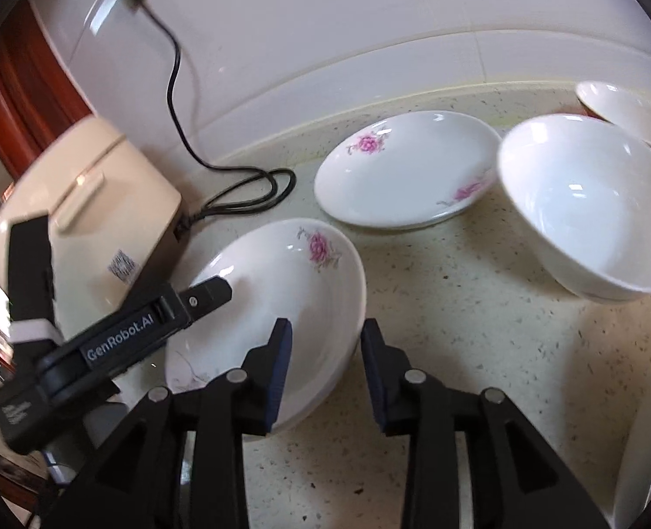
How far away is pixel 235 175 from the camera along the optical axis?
1.118 ft

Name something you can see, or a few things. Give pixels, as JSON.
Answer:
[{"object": "white bowl", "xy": [583, 204]}]

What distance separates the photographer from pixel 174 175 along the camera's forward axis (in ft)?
1.240

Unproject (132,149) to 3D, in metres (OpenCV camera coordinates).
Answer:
(-0.222, -0.131, 0.229)

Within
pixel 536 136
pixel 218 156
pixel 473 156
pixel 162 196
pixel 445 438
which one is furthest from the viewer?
pixel 218 156

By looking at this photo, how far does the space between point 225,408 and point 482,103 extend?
28.6cm

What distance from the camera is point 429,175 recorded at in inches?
7.60

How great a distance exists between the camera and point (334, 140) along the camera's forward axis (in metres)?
0.271

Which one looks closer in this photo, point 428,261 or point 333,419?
point 333,419

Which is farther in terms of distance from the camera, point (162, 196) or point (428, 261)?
point (162, 196)

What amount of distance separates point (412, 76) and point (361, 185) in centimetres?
12.3

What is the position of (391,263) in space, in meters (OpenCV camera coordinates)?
(0.040, 0.000, 0.161)

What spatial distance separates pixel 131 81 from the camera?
23.7 cm

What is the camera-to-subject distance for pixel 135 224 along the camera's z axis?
0.216m

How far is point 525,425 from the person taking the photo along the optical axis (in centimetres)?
5.1

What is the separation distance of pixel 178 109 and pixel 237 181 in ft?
0.450

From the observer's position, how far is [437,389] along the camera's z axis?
0.070 meters

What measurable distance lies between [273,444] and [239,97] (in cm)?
32.7
